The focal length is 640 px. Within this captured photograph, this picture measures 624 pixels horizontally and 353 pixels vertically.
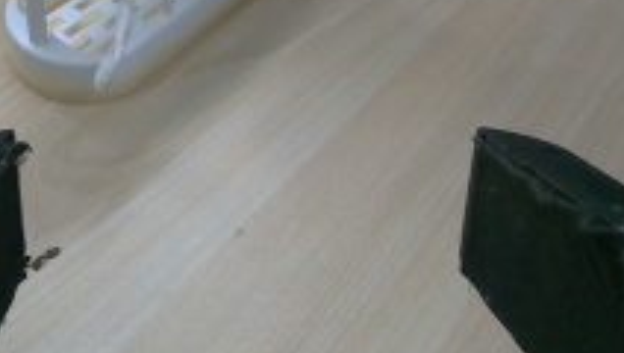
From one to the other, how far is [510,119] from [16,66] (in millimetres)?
224

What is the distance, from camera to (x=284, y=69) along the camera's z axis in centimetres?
30.0

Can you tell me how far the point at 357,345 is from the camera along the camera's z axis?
228 millimetres

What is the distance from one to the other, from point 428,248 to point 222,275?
8.1 cm

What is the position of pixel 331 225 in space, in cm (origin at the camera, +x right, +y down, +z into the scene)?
(0.6, 1.8, 25.4)

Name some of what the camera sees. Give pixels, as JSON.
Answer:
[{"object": "white plastic drying rack", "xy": [151, 13]}]

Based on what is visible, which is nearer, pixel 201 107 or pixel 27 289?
pixel 27 289

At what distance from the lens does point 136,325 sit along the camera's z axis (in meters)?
0.211

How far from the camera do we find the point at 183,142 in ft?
0.853

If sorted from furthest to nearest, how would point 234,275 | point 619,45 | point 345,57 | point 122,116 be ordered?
point 619,45 > point 345,57 > point 122,116 > point 234,275

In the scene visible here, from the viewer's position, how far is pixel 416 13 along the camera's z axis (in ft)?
1.145

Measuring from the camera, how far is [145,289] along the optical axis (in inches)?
8.63

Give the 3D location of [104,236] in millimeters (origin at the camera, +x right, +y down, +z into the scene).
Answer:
(-75, 22, 226)

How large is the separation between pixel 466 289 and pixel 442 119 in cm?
8.5

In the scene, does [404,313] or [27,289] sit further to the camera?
[404,313]

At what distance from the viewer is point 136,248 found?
22.7 cm

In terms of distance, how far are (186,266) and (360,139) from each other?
0.099 meters

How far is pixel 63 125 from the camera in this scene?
0.820 ft
